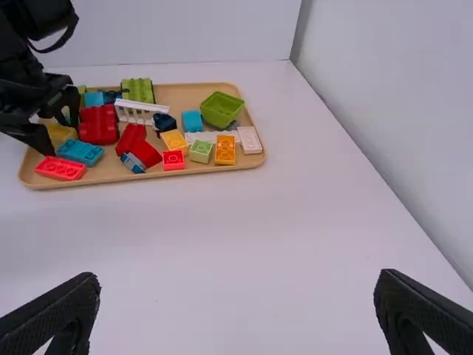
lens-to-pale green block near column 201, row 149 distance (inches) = 18.7
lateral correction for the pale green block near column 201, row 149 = left
